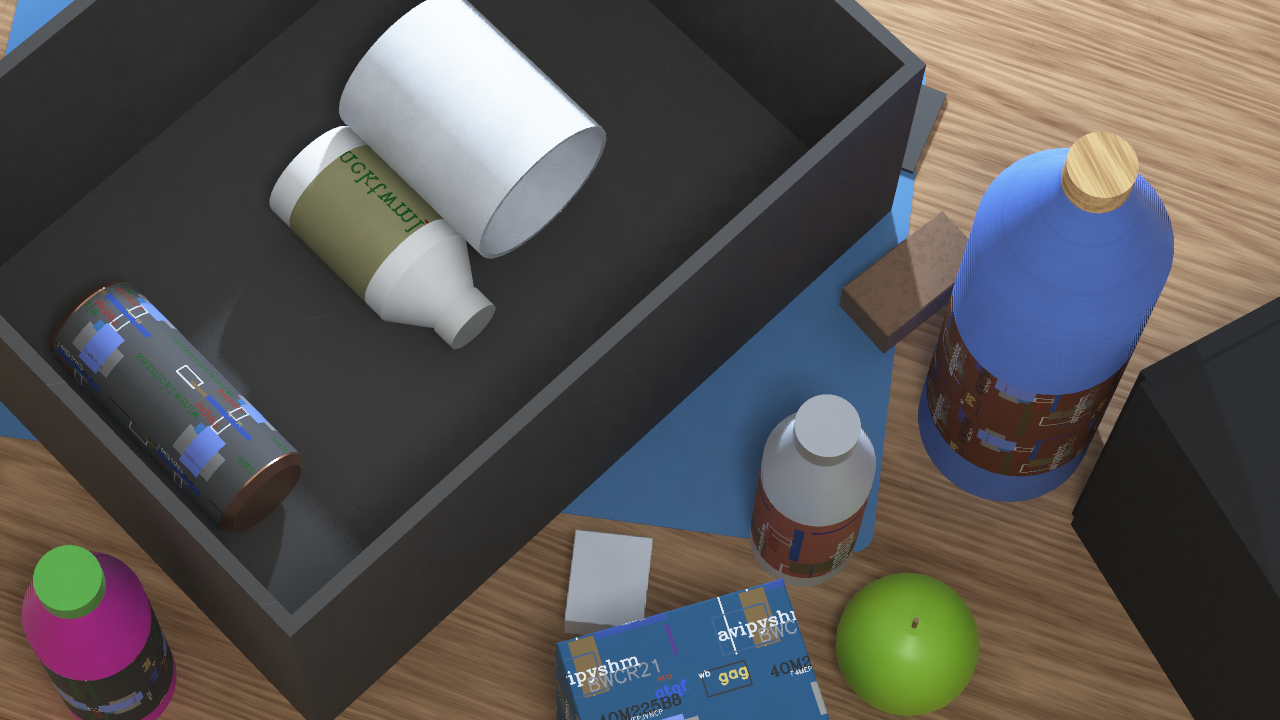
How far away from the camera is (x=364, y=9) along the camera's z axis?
165.9 centimetres

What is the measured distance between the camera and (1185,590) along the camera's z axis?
1.456 meters

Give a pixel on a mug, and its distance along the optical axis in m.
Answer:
[471,125], 1.520 m

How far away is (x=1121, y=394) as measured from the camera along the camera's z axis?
159.5 centimetres

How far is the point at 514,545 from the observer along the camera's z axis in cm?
154.3

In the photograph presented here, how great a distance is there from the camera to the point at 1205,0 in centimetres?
167.6

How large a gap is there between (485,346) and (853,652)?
25.3 cm

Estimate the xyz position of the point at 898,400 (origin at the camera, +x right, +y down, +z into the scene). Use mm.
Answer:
(131, 21, 1591)

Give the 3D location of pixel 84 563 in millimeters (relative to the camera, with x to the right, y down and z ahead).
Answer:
(-244, 89, 1376)

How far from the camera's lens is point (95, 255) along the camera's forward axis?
1606 millimetres

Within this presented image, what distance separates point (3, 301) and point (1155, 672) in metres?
0.608

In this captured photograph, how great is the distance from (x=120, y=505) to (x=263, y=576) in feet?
0.285

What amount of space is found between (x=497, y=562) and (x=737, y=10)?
0.303 metres

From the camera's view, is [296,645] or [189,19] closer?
[296,645]

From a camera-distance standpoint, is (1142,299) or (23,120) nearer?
(1142,299)

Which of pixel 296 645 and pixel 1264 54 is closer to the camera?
pixel 296 645

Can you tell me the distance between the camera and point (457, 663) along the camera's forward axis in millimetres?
1537

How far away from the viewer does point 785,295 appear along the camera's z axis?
62.57 inches
